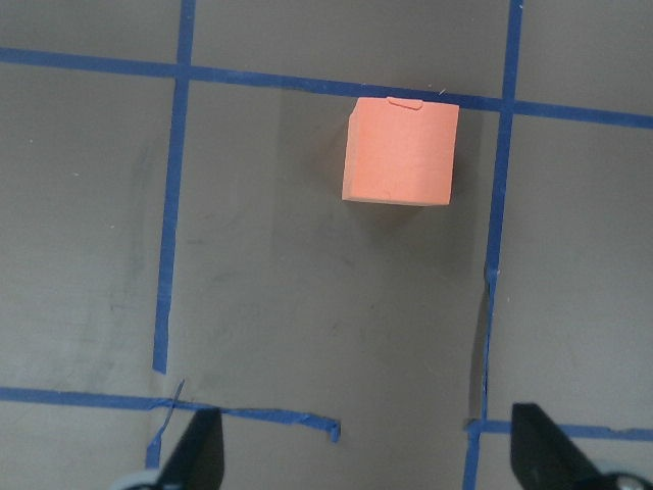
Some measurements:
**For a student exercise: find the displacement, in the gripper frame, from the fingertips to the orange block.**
right 30 mm, up 109 mm, forward 137 mm

